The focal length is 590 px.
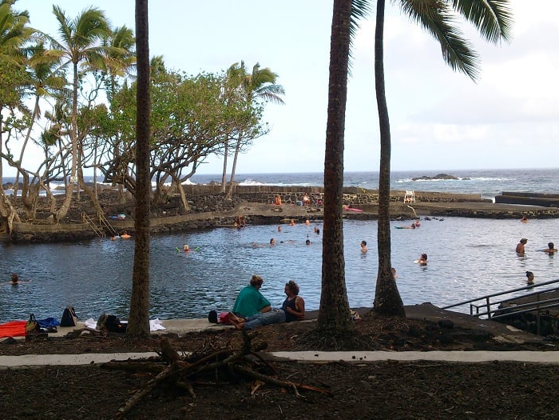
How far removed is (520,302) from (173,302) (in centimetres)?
1047

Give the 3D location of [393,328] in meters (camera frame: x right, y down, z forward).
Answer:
(2.03, 2.11, 10.67)

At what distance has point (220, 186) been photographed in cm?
6947

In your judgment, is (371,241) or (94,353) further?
(371,241)

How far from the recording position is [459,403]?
5368 mm

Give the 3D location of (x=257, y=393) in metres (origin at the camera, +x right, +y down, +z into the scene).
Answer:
(-0.21, 1.72, 5.55)

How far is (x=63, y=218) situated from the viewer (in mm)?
41879

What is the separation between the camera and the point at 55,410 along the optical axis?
5.13m

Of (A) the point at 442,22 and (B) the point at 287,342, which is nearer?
(B) the point at 287,342

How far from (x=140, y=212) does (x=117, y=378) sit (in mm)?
4074

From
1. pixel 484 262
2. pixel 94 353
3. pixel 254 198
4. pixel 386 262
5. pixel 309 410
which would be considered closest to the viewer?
pixel 309 410

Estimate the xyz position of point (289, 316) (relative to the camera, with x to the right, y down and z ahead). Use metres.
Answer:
(0.19, 2.02, 11.27)

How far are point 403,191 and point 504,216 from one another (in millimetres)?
16032

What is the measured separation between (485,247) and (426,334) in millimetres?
25261

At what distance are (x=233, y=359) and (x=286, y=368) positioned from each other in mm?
804

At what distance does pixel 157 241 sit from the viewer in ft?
126

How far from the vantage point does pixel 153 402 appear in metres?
5.30

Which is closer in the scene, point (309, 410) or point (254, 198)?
point (309, 410)

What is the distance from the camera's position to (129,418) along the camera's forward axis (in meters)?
4.97

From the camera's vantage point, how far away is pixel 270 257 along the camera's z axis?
30795 millimetres

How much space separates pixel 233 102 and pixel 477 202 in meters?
31.3

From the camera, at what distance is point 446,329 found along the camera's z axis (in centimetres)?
1075

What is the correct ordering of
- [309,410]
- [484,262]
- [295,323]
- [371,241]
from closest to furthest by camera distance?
[309,410]
[295,323]
[484,262]
[371,241]
